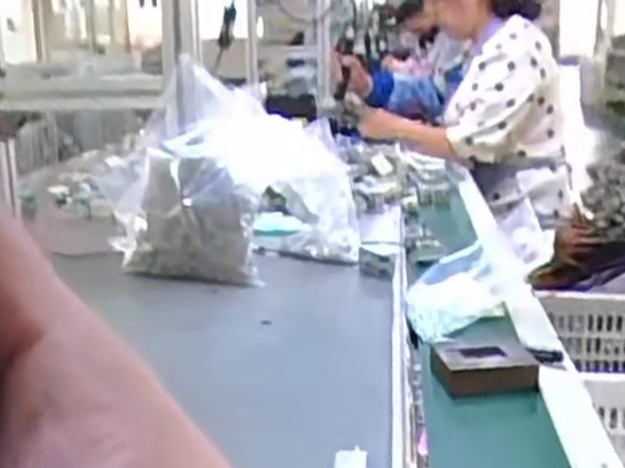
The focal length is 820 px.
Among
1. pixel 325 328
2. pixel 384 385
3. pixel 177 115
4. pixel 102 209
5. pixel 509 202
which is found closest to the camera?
pixel 384 385

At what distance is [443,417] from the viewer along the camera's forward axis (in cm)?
66.2

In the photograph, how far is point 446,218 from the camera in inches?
59.51

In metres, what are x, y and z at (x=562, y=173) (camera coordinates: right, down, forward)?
(0.523, -0.127, 1.749)

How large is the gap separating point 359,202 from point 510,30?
26.88 inches

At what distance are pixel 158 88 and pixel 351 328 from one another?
1.265 ft

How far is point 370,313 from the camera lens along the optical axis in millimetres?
799

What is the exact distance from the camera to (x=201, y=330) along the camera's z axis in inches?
29.62

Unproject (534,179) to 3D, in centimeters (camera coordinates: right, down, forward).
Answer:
(45.7, -11.2, 172.1)

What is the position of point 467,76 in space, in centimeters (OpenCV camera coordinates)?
(32.1, -32.6, 172.2)

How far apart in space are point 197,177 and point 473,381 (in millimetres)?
359

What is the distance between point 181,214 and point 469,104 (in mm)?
1017

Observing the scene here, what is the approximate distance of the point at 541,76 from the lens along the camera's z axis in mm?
1824

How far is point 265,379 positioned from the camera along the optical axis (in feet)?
2.14

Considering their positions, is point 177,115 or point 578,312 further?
point 578,312

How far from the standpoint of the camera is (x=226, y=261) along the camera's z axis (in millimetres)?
875

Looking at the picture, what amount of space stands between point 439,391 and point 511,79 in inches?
46.46

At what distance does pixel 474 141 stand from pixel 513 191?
0.14 meters

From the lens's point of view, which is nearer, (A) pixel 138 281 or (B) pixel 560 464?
(B) pixel 560 464

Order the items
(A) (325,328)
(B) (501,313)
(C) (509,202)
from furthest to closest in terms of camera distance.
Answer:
(C) (509,202) > (B) (501,313) > (A) (325,328)

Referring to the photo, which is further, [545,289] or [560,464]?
[545,289]

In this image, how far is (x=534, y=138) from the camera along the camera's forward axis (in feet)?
5.90

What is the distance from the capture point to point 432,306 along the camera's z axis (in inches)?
33.61
